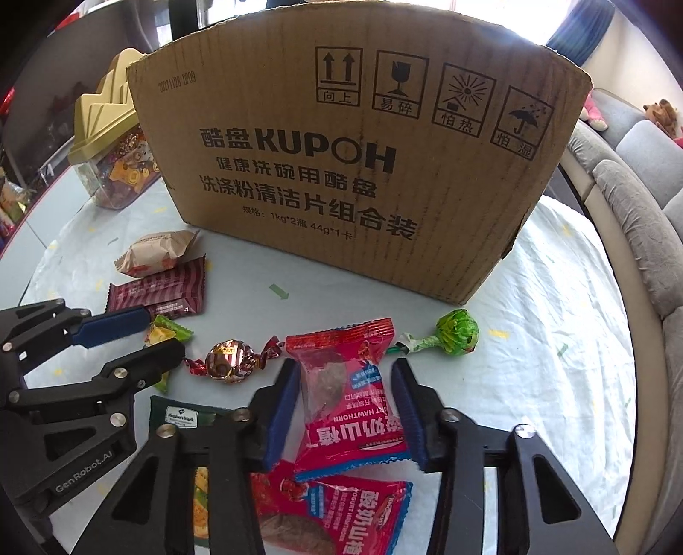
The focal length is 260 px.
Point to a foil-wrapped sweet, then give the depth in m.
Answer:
(226, 359), 0.122 m

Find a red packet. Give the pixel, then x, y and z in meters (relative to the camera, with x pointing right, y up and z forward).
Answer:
(348,395), at (0.001, -0.041, 0.102)

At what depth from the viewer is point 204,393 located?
0.124 m

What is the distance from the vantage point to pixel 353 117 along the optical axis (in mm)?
80

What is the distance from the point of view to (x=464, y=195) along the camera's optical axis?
91mm

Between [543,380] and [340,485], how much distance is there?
0.140m

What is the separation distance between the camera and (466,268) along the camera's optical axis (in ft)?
0.412

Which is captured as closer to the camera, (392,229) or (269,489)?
(269,489)

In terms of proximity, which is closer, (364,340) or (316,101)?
(316,101)

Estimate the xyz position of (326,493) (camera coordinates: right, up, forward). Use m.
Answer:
(-0.008, -0.085, 0.089)

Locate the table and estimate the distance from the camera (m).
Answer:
(555, 342), 0.145 m

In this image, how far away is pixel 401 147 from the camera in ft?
0.280

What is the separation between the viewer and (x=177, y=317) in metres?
0.148

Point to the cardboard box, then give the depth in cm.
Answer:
[363, 171], 10.0 cm

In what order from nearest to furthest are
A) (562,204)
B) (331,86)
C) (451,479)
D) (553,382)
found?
(451,479) < (331,86) < (553,382) < (562,204)

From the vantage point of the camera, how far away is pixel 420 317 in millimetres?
155

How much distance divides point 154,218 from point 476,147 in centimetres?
26.8

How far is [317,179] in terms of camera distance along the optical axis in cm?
11.2

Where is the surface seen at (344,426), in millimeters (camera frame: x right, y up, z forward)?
(-1, -53, 95)

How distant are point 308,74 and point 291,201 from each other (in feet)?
0.230

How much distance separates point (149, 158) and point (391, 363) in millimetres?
336
